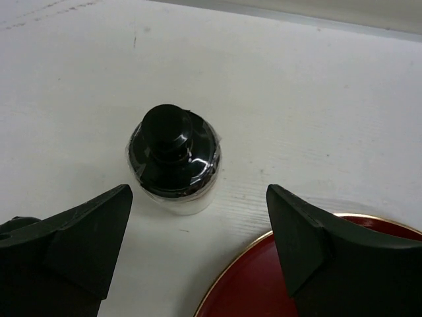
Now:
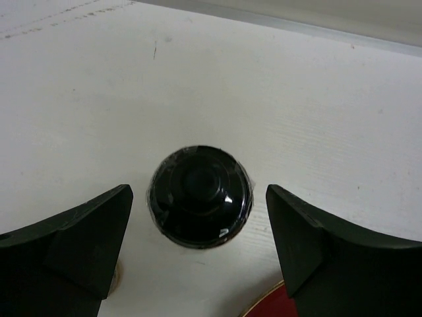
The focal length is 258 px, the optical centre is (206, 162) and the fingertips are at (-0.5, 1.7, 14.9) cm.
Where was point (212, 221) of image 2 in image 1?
[184, 170]
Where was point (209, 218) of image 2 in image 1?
[181, 168]
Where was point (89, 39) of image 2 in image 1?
[71, 32]
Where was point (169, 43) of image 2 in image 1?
[147, 33]
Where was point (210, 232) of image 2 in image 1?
[182, 180]
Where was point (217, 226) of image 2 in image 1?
[188, 175]
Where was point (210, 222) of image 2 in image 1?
[181, 172]
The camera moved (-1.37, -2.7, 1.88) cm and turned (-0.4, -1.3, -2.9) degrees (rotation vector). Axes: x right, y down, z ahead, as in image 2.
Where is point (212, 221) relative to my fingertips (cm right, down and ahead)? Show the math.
Match in image 1: (184, 170)
Lens distortion: small
Without the rotation = (184, 170) rotated by (0.4, 1.3, 2.9) degrees = (190, 167)
Parallax in y = 167 − 221 = -54 px
Pixels from centre = 167 − 162 = 5 px
Depth = (focal length × move down − pixels from centre × move ahead) ÷ parallax = (258 × (-2.7) − 5 × 1.88) ÷ (-54) = (-696.6 − 9.4) ÷ (-54) = -706 ÷ (-54) = 13.1 cm
Right of the camera = (x − centre x) × depth ÷ focal length = (212 − 206) × 13.1 ÷ 258 = 0.3 cm
Down from the camera = (y − centre y) × depth ÷ focal length = (221 − 162) × 13.1 ÷ 258 = 3.0 cm
From the fingertips = (right, down, depth) − fingertips = (0.3, 3.0, 13.1) − (-0.5, 1.7, 14.9) = (0.8, 1.3, -1.8) cm
Between the fingers? yes
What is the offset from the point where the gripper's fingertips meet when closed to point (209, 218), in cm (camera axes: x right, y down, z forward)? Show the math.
Match in image 1: (181, 168)
Lens distortion: small
Without the rotation = (181, 168) rotated by (0.4, 1.3, 2.9) degrees = (187, 165)
Parallax in y = 165 − 218 = -53 px
Pixels from centre = 165 − 162 = 3 px
Depth = (focal length × move down − pixels from centre × move ahead) ÷ parallax = (258 × (-2.7) − 3 × 1.88) ÷ (-53) = (-696.6 − 5.64) ÷ (-53) = -702.24 ÷ (-53) = 13.2 cm
Right of the camera = (x − centre x) × depth ÷ focal length = (209 − 206) × 13.2 ÷ 258 = 0.2 cm
Down from the camera = (y − centre y) × depth ÷ focal length = (218 − 162) × 13.2 ÷ 258 = 2.9 cm
From the fingertips = (right, down, depth) − fingertips = (0.2, 2.9, 13.2) − (-0.5, 1.7, 14.9) = (0.7, 1.2, -1.7) cm
Between the fingers? yes
